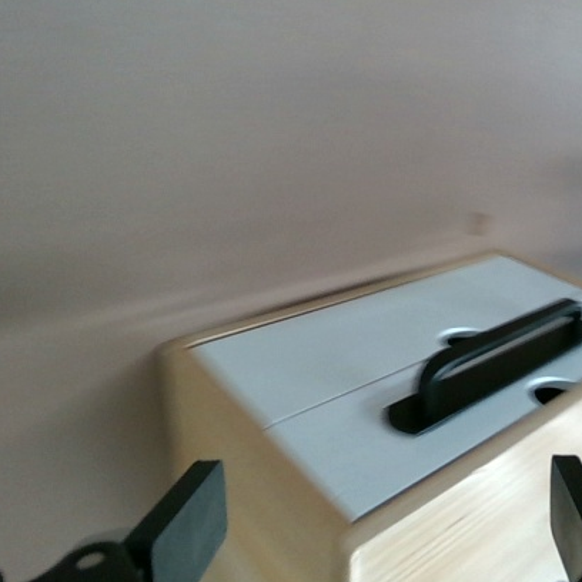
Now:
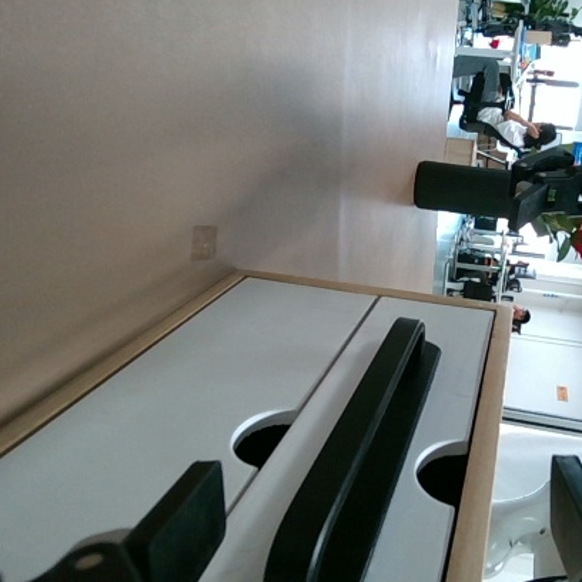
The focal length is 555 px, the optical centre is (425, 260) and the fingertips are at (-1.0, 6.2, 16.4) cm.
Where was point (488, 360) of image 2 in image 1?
out of view
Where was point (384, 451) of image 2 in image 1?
[514, 366]
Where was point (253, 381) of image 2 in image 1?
[468, 311]
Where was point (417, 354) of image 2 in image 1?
[573, 326]
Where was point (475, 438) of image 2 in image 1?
[579, 384]
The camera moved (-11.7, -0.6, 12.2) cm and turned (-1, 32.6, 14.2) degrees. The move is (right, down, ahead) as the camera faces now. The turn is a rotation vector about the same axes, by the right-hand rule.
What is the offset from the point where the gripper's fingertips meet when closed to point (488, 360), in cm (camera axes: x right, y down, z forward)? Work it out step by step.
Same point in image 1: out of view, so can't triangulate
Depth by eye ≈ 31.9 cm
Right of the camera = (x - centre x) * depth / focal length = (488 - 425) * 31.9 / 555 = 3.6 cm
Down from the camera = (y - centre y) * depth / focal length = (360 - 260) * 31.9 / 555 = 5.7 cm
From the fingertips = (right, down, depth) - fingertips = (3.6, 5.7, 31.9) - (-1.0, 6.2, 16.4) = (4.6, -0.5, 15.5) cm
Would closing now pinch that exact spot? no
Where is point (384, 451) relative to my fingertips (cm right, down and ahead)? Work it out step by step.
Same point in image 1: (514, 366)
Lens distortion: small
Without the rotation = (514, 366) rotated by (1, -32.6, -14.2) degrees = (213, 377)
Parallax in x = 213 - 384 = -171 px
Pixels from centre = 213 - 425 = -212 px
Depth = (focal length * move right - pixels from centre * move ahead) / parallax = (555 * (-11.7) - (-212) * 12.2) / (-171) = (-6493.5 - (-2586.4)) / (-171) = -3907.1 / (-171) = 22.8 cm
Right of the camera = (x - centre x) * depth / focal length = (384 - 425) * 22.8 / 555 = -1.7 cm
Down from the camera = (y - centre y) * depth / focal length = (451 - 260) * 22.8 / 555 = 7.8 cm
From the fingertips = (right, down, depth) - fingertips = (-1.7, 7.8, 22.8) - (-1.0, 6.2, 16.4) = (-0.7, 1.6, 6.4) cm
Would closing now pinch that exact spot? no
